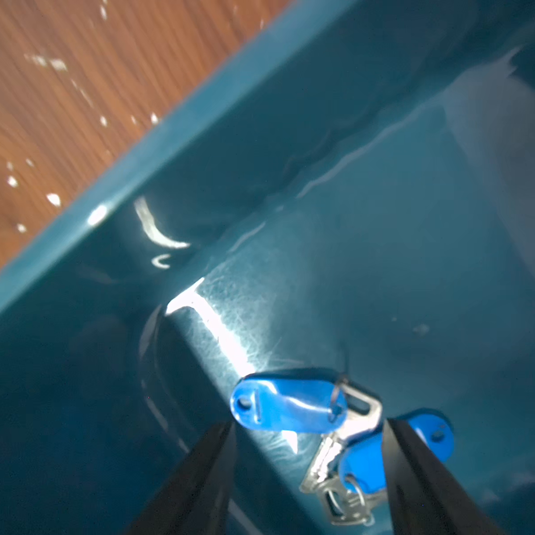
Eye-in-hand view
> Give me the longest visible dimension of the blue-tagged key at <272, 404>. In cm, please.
4.9
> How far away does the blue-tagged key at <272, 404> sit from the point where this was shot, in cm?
12.2
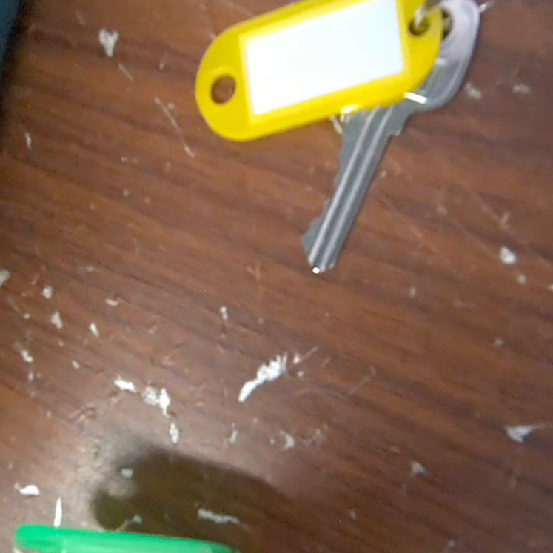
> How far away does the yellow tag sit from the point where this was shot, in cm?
9.7
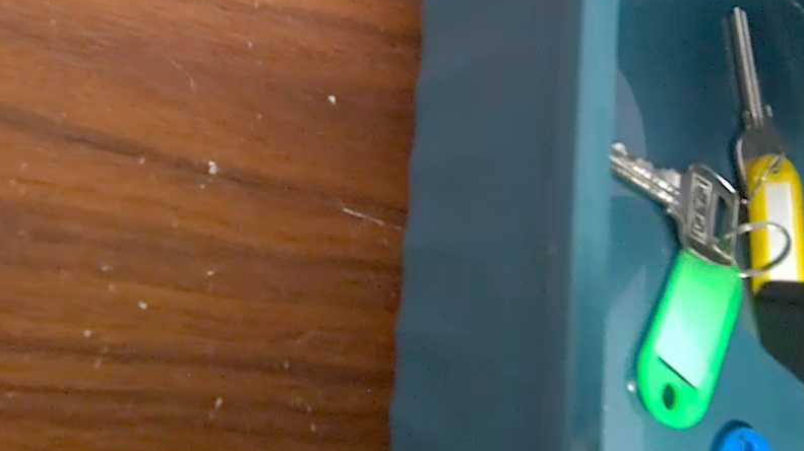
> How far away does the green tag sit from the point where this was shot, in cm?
16.9
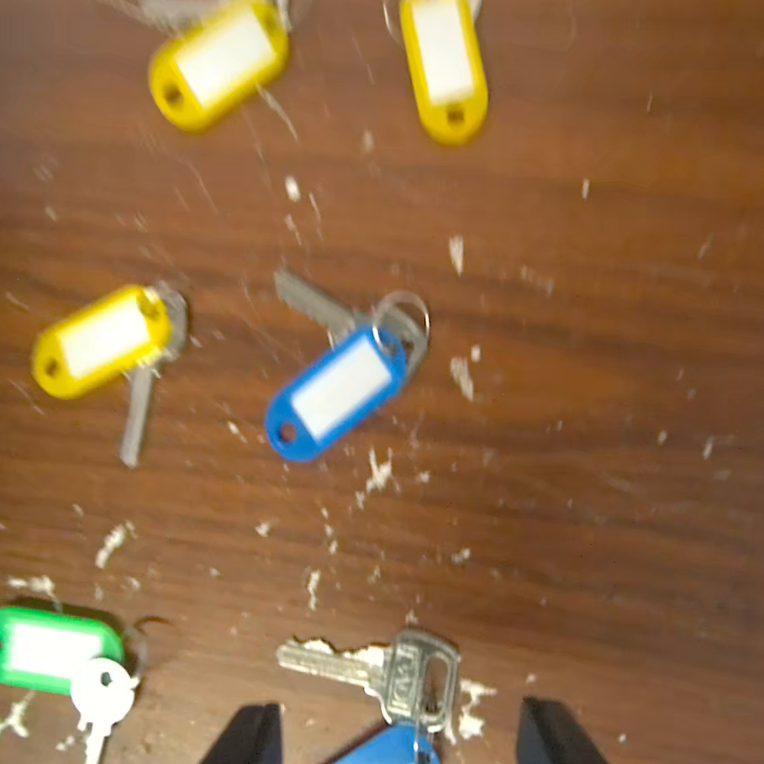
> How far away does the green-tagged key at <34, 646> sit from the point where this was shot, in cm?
17.2
